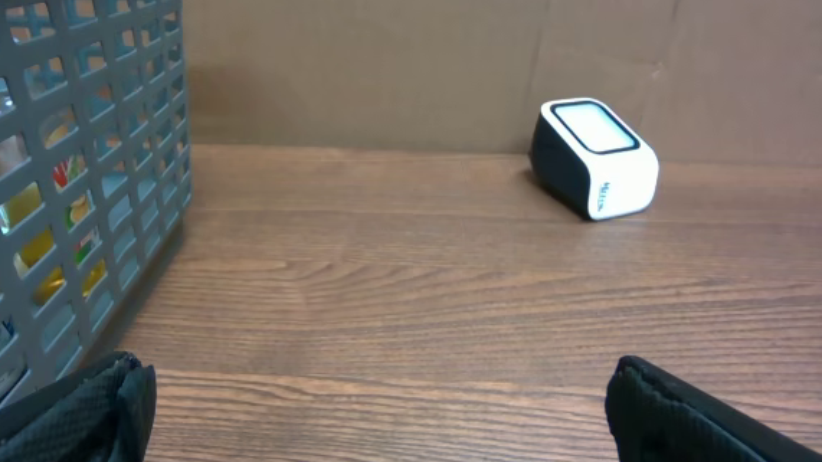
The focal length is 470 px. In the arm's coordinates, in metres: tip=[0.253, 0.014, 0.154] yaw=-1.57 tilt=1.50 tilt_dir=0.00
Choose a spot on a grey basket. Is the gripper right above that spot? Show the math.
Grey basket: at (102, 45)
Spot straight below the gripper: below the image
Error right in the image ≈ -0.142 m
Error up in the image ≈ 0.191 m
Image right, in the arm's axes = (cos(yaw), sin(yaw)) = (cos(-1.57), sin(-1.57)) = (0.001, -1.000)
Image up, in the arm's axes = (-sin(yaw), cos(yaw)) = (1.000, 0.001)
Move = error right · image right + error up · image up = -0.142 · (0.001, -1.000) + 0.191 · (1.000, 0.001) = (0.191, 0.142) m
Target = tip + move = (0.253, 0.014) + (0.191, 0.142) = (0.444, 0.156) m
Length of the move = √(0.191² + 0.142²) = 0.238 m
Lined up (within 0.02 m)? 0.238 ≥ 0.02, so no
